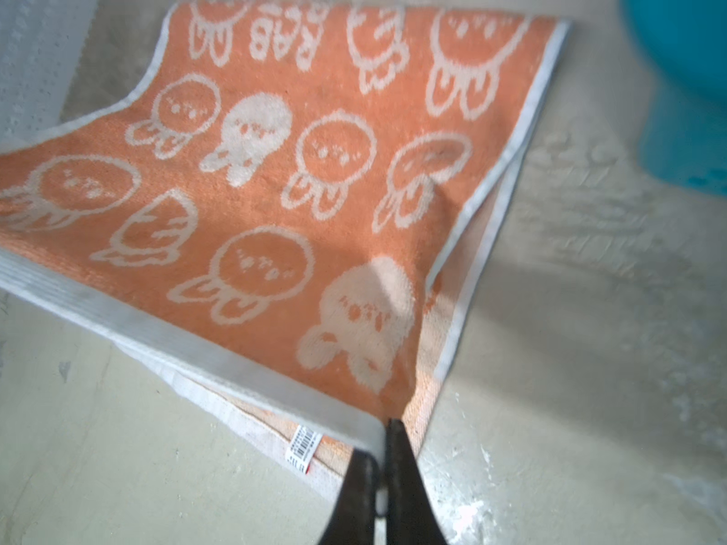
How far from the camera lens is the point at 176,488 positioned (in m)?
0.219

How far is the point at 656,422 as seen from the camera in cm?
12.3

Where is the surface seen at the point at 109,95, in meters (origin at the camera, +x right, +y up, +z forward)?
(-0.235, 0.154, 0.298)

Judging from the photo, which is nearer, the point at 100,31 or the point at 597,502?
the point at 597,502

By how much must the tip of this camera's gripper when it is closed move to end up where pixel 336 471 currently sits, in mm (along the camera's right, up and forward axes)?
(-19, -56, 80)

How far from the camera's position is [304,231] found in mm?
166

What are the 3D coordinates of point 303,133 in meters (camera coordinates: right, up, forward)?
(-0.036, 0.079, 0.187)

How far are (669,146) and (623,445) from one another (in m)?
0.116

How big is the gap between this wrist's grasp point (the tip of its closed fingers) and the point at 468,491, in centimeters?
8.7

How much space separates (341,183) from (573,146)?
0.392 ft

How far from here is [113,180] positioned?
0.613 ft

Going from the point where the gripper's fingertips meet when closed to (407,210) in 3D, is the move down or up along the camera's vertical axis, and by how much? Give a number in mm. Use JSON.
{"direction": "up", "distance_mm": 78}

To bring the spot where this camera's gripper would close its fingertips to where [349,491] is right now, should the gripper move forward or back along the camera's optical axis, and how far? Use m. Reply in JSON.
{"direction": "back", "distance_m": 0.026}

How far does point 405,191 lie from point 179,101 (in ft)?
0.582

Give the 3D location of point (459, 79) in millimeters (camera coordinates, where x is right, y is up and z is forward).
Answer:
(51, 95, 157)

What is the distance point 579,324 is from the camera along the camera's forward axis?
0.137m

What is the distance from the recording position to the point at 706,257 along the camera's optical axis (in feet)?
0.396

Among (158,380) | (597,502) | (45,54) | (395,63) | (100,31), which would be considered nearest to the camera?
(597,502)

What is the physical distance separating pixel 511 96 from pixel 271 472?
0.240 meters

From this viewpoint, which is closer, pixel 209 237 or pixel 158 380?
pixel 209 237

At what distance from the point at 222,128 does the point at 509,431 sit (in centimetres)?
23.4

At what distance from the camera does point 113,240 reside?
159 millimetres

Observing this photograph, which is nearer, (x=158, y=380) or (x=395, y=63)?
(x=395, y=63)

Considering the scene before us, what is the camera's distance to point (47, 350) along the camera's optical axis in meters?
0.293

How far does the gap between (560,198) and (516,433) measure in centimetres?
10.8

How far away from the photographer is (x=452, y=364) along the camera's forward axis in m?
0.157

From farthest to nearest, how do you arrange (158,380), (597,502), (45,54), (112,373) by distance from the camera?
(45,54)
(112,373)
(158,380)
(597,502)
